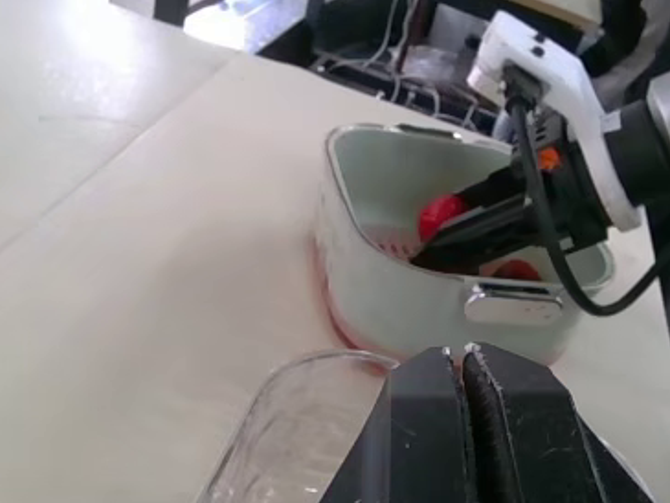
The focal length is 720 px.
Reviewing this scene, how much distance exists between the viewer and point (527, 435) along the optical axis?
0.07 m

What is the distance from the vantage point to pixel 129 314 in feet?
1.22

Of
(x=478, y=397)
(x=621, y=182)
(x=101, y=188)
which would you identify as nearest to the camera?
(x=478, y=397)

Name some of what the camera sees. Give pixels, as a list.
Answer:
- basin (410, 245)

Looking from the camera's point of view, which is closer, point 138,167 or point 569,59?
point 569,59

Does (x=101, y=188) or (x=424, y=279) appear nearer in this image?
(x=424, y=279)

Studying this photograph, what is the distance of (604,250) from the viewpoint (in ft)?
1.15

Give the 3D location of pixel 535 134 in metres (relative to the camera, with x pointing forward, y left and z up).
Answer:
(0.326, -0.090, 0.052)

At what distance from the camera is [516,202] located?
0.33 metres

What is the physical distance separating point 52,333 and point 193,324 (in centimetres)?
6.6

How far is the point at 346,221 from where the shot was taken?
1.131 feet

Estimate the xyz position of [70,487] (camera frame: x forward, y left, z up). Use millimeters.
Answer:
(282, 103, -92)

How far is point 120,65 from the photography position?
0.60 meters

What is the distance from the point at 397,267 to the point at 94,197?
218 millimetres

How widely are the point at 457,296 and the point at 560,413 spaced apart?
25.4cm

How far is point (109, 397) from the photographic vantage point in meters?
0.32

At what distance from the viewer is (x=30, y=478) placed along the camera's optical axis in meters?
0.28
